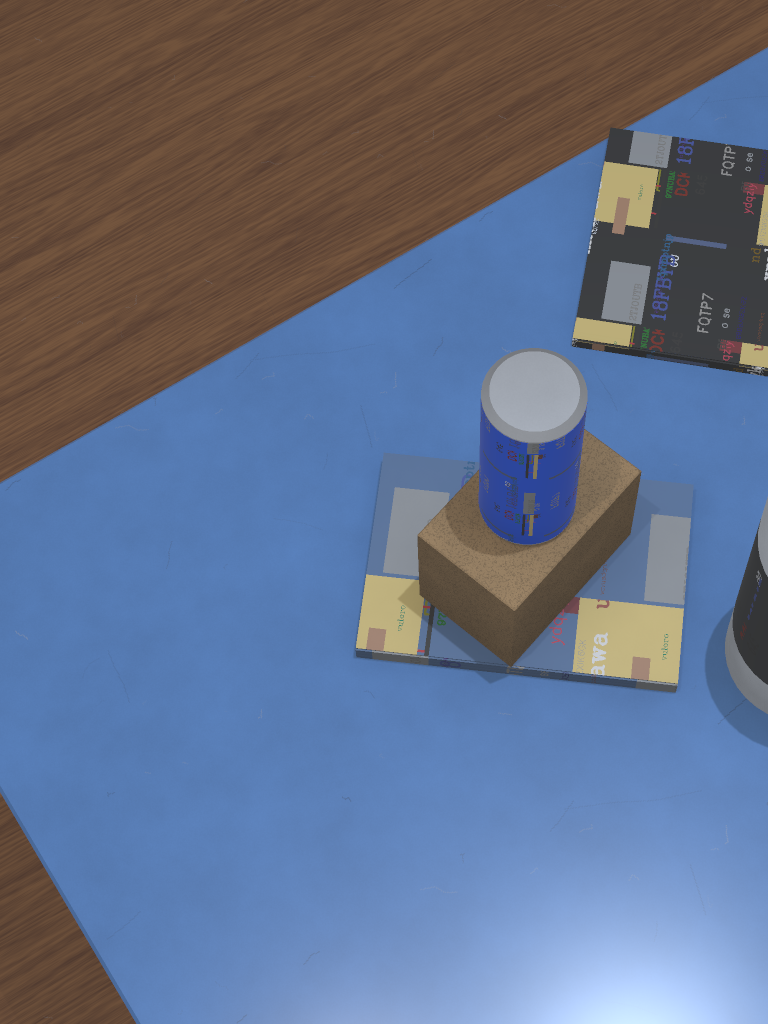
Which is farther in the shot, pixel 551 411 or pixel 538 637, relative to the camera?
pixel 538 637

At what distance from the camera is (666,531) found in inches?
51.58

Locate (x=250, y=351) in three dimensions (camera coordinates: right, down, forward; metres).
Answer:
(-0.083, -0.100, 1.383)

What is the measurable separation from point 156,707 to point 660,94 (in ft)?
4.555

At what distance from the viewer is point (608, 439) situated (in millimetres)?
1350

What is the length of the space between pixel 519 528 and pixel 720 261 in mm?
292

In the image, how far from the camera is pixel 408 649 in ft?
4.214

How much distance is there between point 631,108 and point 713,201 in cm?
109.0

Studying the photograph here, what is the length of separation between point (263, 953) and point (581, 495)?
307 mm

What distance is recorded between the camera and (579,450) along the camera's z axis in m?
1.137

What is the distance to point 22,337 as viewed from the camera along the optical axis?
7.770 feet

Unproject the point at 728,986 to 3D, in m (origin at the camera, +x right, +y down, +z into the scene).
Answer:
(0.188, 0.258, 1.211)

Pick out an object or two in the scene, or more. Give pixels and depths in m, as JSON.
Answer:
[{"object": "can", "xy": [530, 444], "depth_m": 1.096}]

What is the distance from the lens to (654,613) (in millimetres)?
1289

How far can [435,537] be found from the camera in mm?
1217

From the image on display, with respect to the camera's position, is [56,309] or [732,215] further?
[56,309]

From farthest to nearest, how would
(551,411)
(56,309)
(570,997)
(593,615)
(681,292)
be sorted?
1. (56,309)
2. (681,292)
3. (593,615)
4. (570,997)
5. (551,411)

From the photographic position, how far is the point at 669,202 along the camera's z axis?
4.617ft
